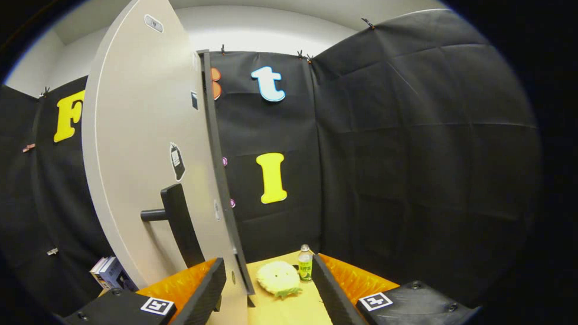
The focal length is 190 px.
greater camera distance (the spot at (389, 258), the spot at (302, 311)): The spot at (389, 258).
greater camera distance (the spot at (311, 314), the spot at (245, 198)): The spot at (245, 198).
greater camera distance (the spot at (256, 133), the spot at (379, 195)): The spot at (256, 133).
